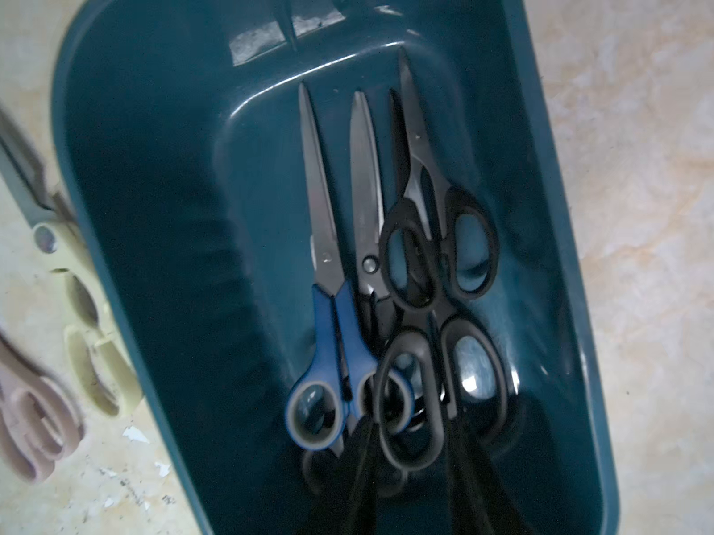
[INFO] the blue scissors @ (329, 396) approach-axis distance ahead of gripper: 2.0 inches
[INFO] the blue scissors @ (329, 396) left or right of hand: left
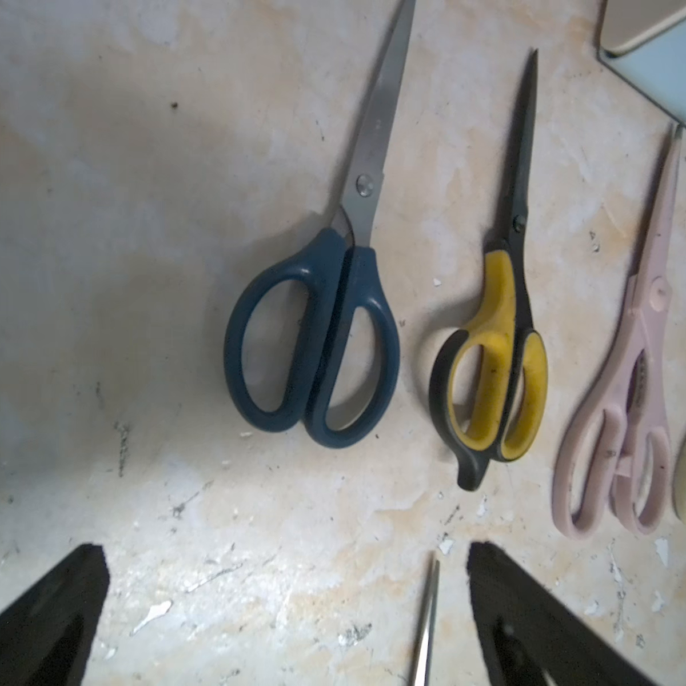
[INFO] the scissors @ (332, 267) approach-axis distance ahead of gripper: 2.7 inches
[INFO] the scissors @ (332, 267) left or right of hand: right
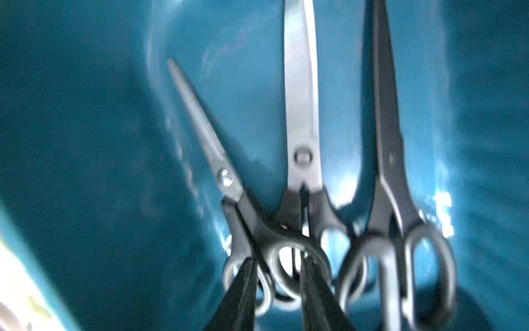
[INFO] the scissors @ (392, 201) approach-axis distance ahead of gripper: 0.6 inches
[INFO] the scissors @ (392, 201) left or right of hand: right
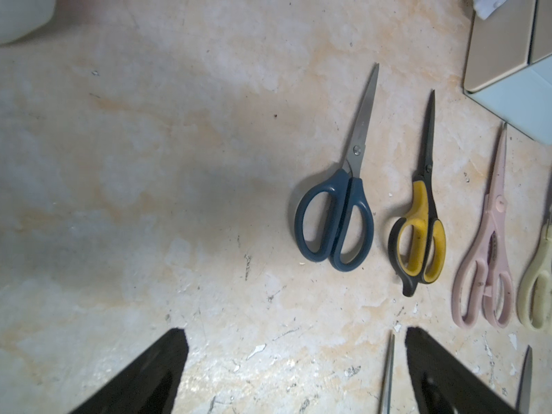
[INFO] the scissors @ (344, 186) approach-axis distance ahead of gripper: 4.0 inches
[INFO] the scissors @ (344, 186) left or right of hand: right
